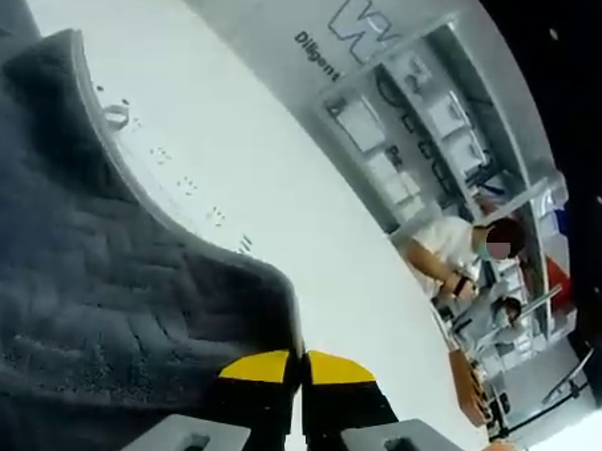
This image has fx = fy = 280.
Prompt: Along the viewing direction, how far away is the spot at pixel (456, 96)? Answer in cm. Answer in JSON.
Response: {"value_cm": 206.0}

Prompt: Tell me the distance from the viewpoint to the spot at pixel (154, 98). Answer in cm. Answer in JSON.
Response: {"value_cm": 27.3}

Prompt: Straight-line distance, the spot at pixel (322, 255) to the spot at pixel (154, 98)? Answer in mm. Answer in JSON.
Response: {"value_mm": 317}

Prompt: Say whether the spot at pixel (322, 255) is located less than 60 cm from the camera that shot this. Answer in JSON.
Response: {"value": true}

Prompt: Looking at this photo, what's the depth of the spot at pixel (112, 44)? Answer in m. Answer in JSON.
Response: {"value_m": 0.245}

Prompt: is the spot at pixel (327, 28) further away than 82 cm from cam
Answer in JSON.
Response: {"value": true}

